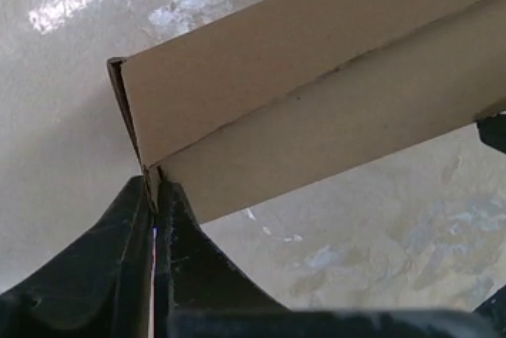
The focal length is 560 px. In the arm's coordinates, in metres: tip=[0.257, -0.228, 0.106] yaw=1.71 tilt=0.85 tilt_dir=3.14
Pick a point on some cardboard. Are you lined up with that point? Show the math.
Cardboard: at (499, 9)
Spot straight below the gripper: (130, 156)
Error right in the image ≈ 0.085 m
Error up in the image ≈ 0.048 m
Image right, in the arm's axes = (cos(yaw), sin(yaw)) = (cos(1.71), sin(1.71)) = (-0.139, 0.990)
Image up, in the arm's axes = (-sin(yaw), cos(yaw)) = (-0.990, -0.139)
Move = error right * image right + error up * image up = 0.085 * (-0.139, 0.990) + 0.048 * (-0.990, -0.139) = (-0.059, 0.077) m
New position = tip + move = (0.257, -0.228) + (-0.059, 0.077) = (0.198, -0.151) m
Length of the move = sqrt((-0.059)^2 + 0.077^2) = 0.097 m
Lined up (within 0.02 m)? 0.097 >= 0.02, so no
